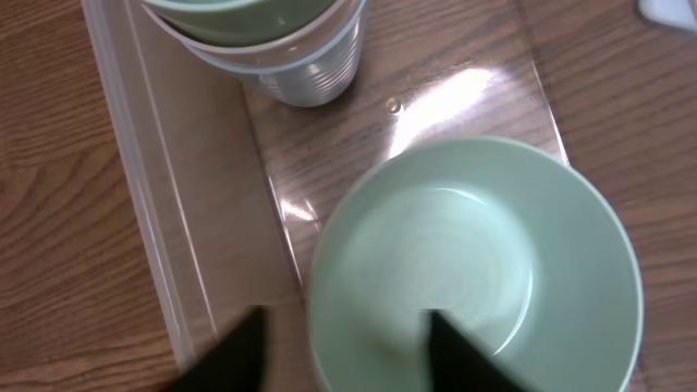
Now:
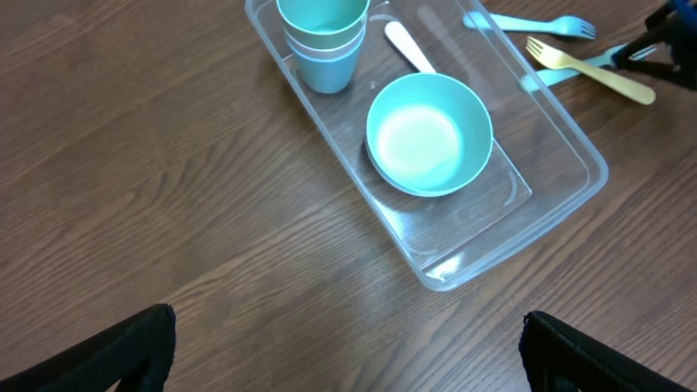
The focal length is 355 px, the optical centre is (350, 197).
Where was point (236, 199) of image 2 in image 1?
[102, 260]
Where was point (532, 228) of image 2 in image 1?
out of view
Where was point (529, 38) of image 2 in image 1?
out of view
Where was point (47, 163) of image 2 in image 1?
out of view
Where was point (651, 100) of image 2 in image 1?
out of view
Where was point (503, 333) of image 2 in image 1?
out of view
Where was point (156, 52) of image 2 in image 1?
out of view
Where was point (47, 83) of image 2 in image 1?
out of view
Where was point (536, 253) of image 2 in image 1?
out of view
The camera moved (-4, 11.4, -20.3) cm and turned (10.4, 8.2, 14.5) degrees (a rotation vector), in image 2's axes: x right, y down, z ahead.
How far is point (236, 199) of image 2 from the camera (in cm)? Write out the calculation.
Same point in image 1: (102, 260)
Lens distortion: small
Without the rotation = (102, 260) rotated by (-10.4, -8.2, -14.5) degrees = (34, 423)
Shift in y = 423 − 199 = 224 px
Pixels from centre = 423 − 197 = 226 px
Depth = (focal length × move down − pixels from centre × move ahead) / shift = (355 × 11.4 − 226 × (-20.3)) / 224 = (4047 − (-4587.8)) / 224 = 8634.8 / 224 = 38.5 cm
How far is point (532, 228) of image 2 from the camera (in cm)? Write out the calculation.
Same point in image 1: out of view, so can't triangulate
Estimated depth ≈ 28.4 cm
